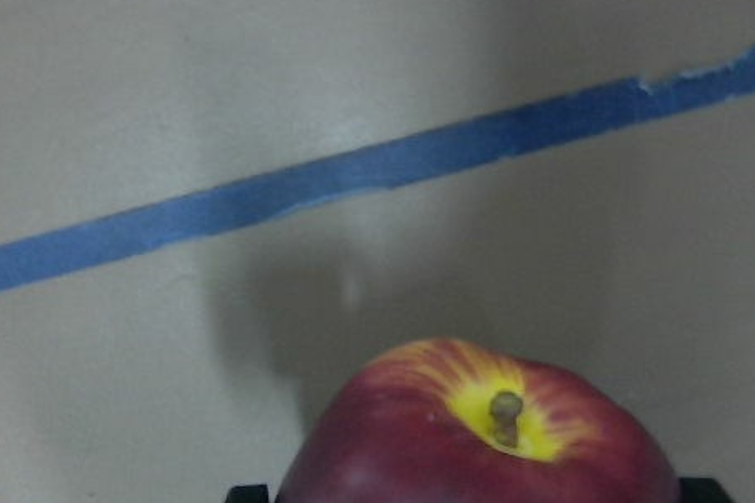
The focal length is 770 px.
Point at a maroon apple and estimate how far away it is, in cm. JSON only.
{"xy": [469, 487], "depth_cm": 11.8}
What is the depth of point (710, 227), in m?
0.17
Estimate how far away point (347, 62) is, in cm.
15.9
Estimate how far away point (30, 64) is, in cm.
15.9
